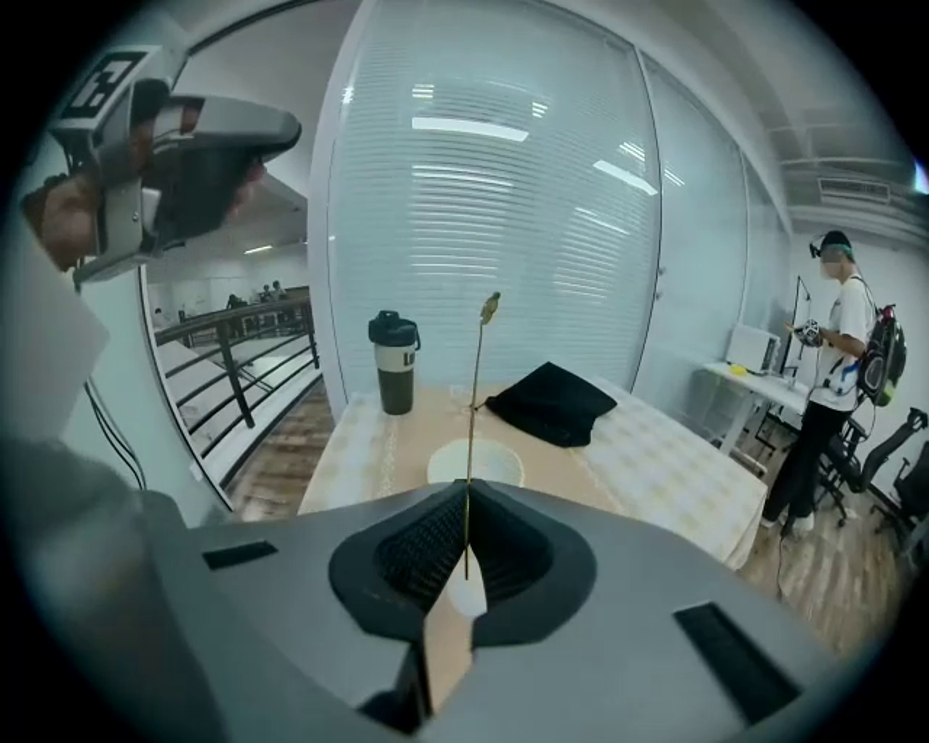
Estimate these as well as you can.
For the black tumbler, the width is 7.6 cm.
